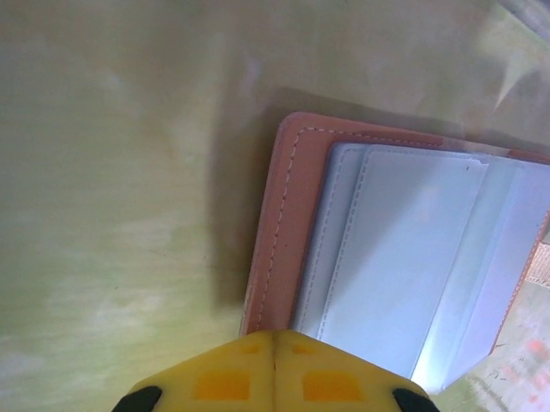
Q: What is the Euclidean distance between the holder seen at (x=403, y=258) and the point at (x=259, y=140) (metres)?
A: 0.059 m
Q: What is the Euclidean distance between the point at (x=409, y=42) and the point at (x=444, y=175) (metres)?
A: 0.038 m
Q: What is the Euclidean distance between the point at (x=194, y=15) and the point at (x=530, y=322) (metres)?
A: 0.276 m
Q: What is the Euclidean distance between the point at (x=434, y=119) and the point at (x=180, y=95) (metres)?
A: 0.079 m
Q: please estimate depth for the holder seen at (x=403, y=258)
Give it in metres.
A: 0.110 m
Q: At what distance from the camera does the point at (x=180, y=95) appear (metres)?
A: 0.067 m
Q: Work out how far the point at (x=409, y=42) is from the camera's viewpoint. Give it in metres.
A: 0.095 m
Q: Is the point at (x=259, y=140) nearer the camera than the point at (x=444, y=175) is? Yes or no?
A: yes
